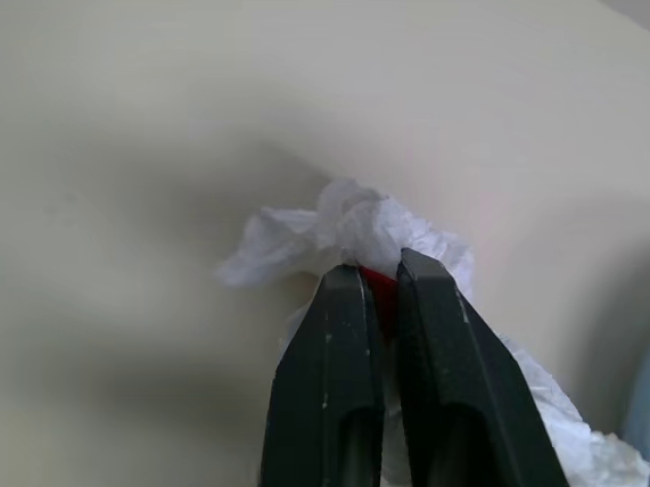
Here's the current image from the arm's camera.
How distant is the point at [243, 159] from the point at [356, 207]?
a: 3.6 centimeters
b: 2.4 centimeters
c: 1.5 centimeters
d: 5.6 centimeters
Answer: d
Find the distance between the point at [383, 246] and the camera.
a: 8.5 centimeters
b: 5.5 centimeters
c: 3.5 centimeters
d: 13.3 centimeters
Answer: a
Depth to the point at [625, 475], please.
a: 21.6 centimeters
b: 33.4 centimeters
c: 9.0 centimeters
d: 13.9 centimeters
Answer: c
